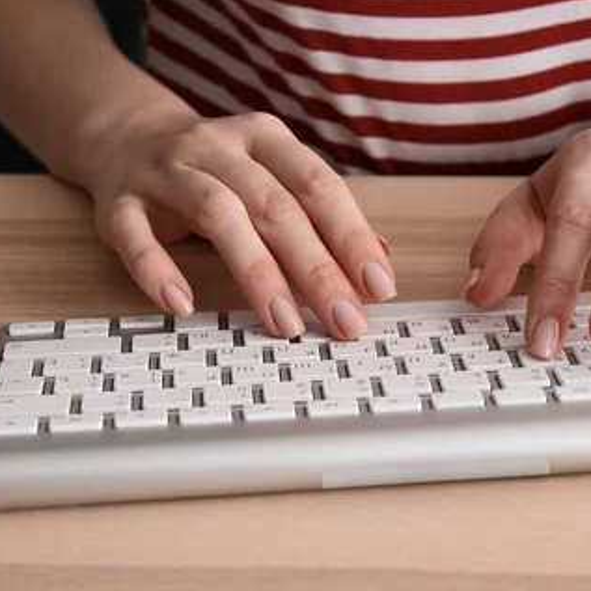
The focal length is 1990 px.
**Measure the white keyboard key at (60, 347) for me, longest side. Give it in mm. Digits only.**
38

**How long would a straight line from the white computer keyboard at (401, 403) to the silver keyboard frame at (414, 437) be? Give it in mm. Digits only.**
19

